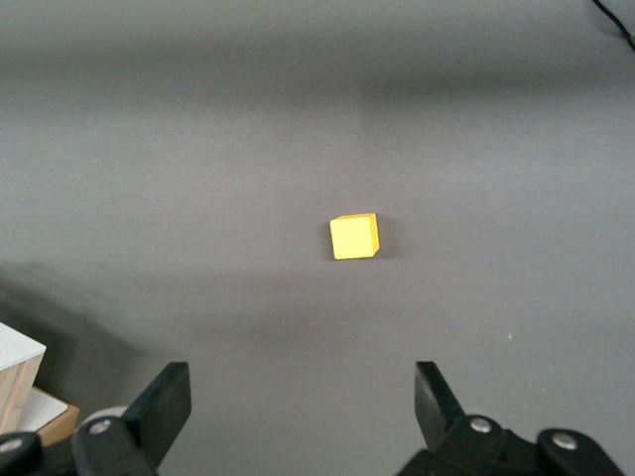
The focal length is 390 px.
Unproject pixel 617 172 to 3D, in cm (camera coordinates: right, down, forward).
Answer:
(35.7, -8.1, 45.7)

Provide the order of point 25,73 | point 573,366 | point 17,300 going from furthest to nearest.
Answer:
point 17,300 > point 25,73 > point 573,366

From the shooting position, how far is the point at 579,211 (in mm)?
470

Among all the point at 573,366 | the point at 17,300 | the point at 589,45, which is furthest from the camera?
the point at 17,300

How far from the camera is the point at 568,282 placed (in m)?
0.485

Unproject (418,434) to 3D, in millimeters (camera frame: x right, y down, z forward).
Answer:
(141, 282, 551)

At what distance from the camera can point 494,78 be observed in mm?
465

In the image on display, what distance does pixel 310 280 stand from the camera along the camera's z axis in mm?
544

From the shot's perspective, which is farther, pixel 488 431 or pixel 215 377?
pixel 215 377

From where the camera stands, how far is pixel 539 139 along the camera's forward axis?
46.6 centimetres

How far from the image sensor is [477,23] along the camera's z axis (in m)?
0.459

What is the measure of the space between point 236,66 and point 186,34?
3.38 inches

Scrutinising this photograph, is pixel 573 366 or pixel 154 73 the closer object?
pixel 573 366

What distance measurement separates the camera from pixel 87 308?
24.23 inches

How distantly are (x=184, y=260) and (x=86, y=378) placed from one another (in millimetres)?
282

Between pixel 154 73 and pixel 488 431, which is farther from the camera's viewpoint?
pixel 154 73

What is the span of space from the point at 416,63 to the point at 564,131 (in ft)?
0.646

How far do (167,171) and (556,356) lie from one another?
593 millimetres

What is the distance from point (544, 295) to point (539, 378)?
0.116 m

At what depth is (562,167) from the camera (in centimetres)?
46.6

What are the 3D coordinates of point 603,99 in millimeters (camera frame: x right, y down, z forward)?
(334, -165, 448)

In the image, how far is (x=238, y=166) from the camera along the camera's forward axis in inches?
21.12

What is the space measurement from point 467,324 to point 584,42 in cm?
36.9
